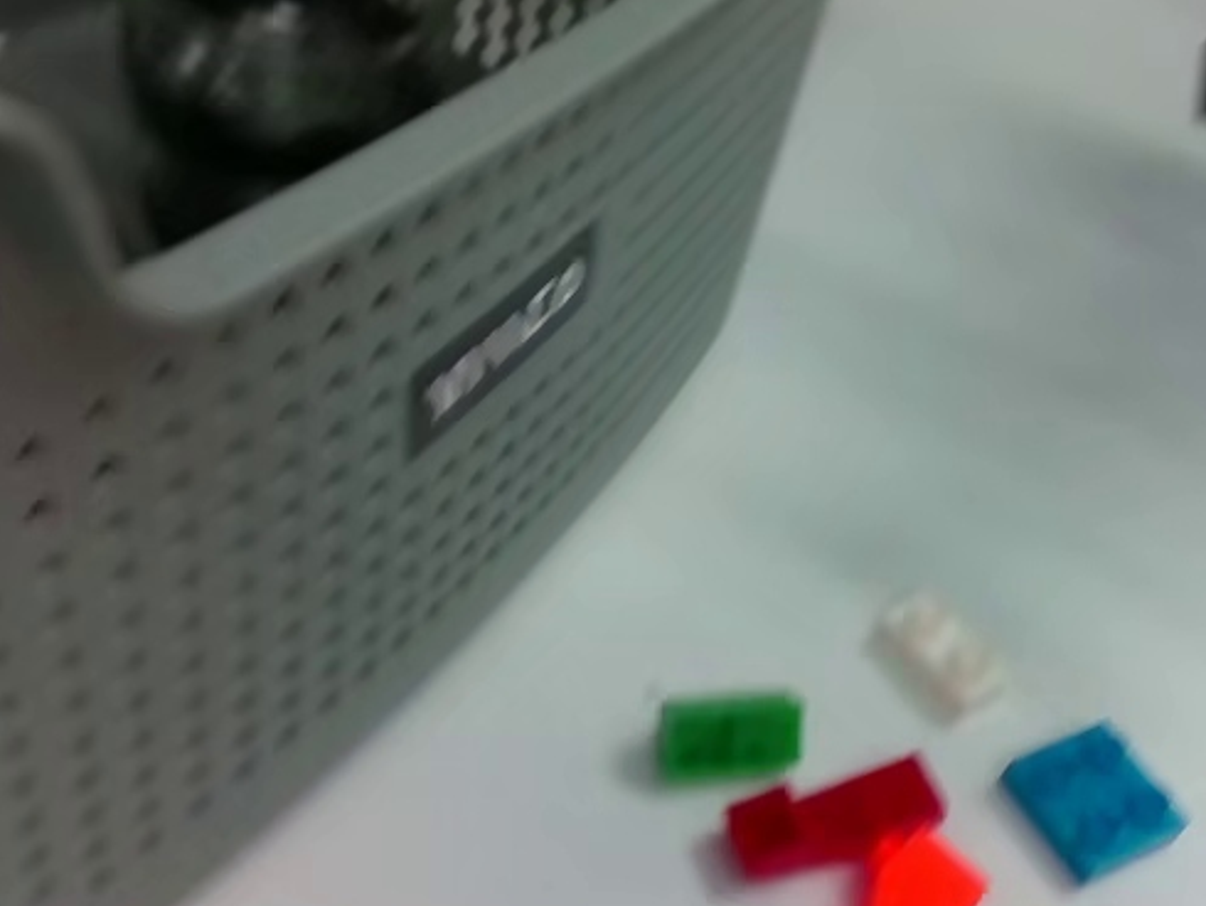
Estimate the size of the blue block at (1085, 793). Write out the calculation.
Actual size ≈ 3.2 cm
Edges: (1046, 743), (1136, 858)
Size in pixels = √((1136 - 1046)² + (858 - 743)²) = 146 px
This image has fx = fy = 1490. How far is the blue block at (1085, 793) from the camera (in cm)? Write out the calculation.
Depth = focal length · actual size / size in pixels = 1490 · 3.2 / 146 = 32.7 cm
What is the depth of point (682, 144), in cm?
30.1
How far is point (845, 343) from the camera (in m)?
0.456
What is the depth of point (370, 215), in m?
0.191
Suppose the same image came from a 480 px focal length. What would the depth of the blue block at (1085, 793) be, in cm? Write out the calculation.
Depth = focal length · actual size / size in pixels = 480 · 3.2 / 146 = 10.5 cm
